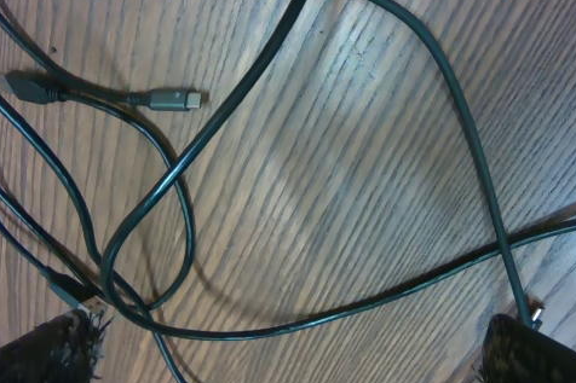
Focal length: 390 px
how to center the jaws on the silvery plug located at column 173, row 98? left or right, up or down, how much
(in centimetres) Reply in plain English.
Answer:
Correction is 6.2 centimeters left and 3.1 centimeters up.
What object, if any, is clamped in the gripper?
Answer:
Nothing appears to be clamped in the gripper.
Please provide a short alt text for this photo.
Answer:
Dark cables on a wood-grain surface
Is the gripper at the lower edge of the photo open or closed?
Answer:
The gripper is open.
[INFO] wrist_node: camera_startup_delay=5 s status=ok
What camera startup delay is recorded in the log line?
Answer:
The recorded camera startup delay is 5 s.
